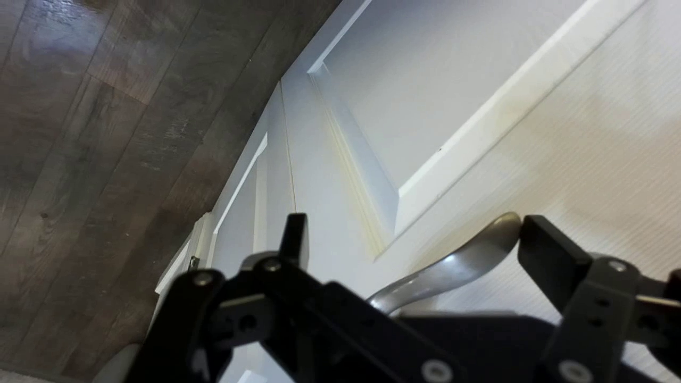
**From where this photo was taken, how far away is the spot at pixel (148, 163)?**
The spot at pixel (148, 163) sits 1092 mm from the camera.

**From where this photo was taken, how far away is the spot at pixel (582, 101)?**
The spot at pixel (582, 101) sits 245 mm from the camera.

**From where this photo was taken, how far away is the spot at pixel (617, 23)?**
The spot at pixel (617, 23) sits 251 mm from the camera.

